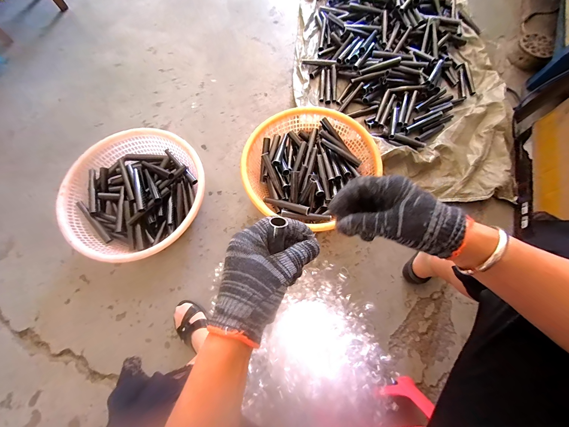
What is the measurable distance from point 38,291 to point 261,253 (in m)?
0.859

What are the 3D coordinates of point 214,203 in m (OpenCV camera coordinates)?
(-0.236, -0.032, 0.807)

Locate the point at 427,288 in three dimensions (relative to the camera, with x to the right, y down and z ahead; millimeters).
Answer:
(421, 222, 706)

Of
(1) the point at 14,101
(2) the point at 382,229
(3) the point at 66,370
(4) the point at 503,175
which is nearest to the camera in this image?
(2) the point at 382,229

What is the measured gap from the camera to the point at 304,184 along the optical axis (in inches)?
28.70

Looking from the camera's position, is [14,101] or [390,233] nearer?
[390,233]

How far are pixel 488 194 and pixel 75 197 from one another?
4.133 feet

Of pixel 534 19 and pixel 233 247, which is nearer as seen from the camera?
pixel 233 247

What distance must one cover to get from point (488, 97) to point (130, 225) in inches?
50.14

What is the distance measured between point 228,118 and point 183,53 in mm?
405

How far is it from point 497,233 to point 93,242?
878 millimetres

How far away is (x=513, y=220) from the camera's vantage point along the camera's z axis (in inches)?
30.09

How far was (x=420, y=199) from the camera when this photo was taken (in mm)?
248

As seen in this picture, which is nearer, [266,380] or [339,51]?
[266,380]

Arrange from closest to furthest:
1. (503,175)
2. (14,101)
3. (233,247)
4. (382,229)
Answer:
(233,247) < (382,229) < (503,175) < (14,101)

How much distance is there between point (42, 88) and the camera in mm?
928

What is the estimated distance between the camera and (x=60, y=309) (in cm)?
69.7

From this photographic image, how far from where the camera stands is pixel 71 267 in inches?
28.36

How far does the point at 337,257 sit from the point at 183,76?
933 millimetres

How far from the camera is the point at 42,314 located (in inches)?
27.34

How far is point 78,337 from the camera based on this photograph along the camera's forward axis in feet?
2.204

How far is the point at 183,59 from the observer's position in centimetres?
101.0

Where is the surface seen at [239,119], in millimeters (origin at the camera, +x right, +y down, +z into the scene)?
(-169, -355, 904)
